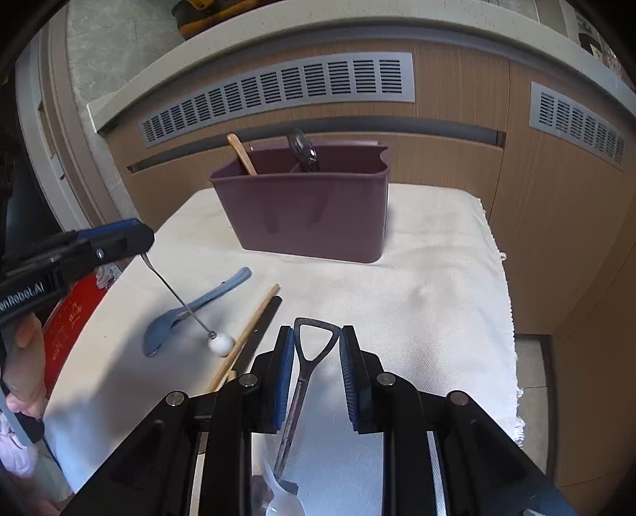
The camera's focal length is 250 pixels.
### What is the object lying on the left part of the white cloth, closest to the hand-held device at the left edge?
A blue spoon

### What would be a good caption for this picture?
A gripper reaches toward utensils scattered on a white cloth in front of a plastic bin.

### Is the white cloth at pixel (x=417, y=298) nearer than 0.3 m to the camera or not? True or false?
True

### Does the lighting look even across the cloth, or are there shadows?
Soft shadows on the left side

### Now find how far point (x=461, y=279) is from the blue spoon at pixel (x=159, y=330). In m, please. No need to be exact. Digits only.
0.31

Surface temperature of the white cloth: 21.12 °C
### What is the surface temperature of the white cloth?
The white cloth's surface temperature is 21.12 °C.

